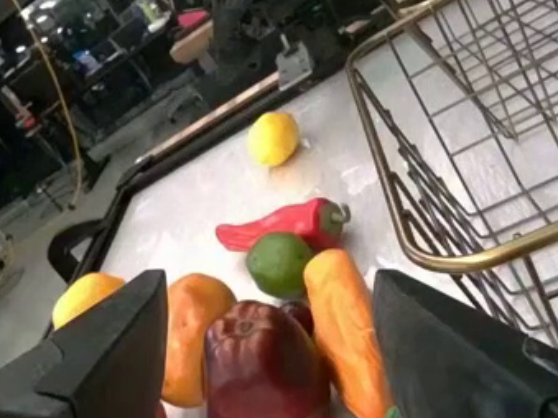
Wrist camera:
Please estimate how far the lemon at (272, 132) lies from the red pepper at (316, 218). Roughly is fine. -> 196 mm.
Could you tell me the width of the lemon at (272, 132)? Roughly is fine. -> 52 mm.
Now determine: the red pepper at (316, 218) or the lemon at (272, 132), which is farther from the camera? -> The lemon.
